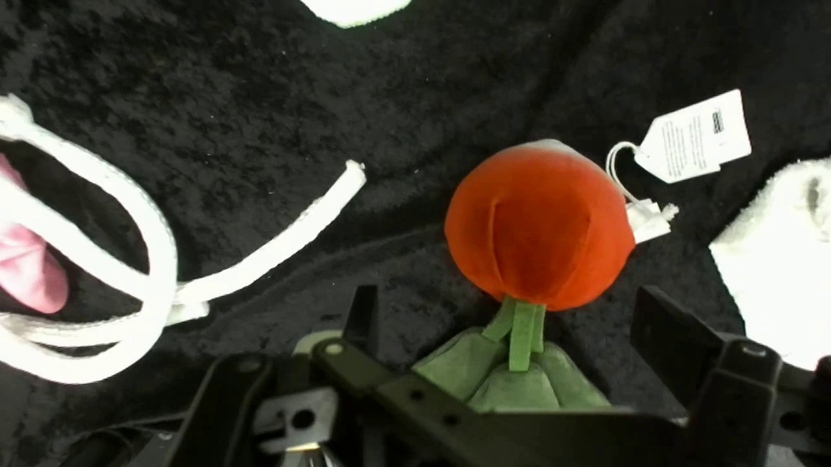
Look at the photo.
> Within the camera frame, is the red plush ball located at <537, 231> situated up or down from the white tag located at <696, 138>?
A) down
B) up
A)
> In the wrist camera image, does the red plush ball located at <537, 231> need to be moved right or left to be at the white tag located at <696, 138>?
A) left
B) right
B)
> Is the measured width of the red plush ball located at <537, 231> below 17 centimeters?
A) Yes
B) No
A)
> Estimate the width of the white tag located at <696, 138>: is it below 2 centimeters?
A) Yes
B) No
B)
